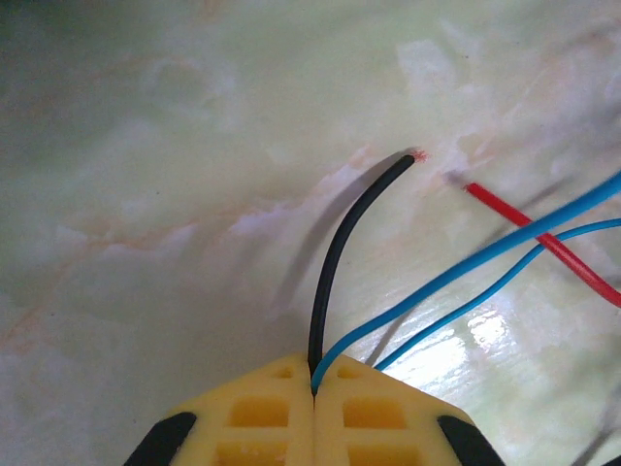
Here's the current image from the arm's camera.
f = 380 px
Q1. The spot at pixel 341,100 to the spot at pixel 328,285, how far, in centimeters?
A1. Roughly 4.6 centimeters.

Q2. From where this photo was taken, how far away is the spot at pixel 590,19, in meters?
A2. Roughly 0.107 meters.

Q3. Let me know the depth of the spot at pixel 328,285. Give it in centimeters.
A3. Roughly 9.1 centimeters.

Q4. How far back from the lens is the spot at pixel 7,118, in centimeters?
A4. Roughly 8.5 centimeters.

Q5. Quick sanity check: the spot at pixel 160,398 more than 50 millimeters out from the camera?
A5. Yep.

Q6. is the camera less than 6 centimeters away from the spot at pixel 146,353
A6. Nope.

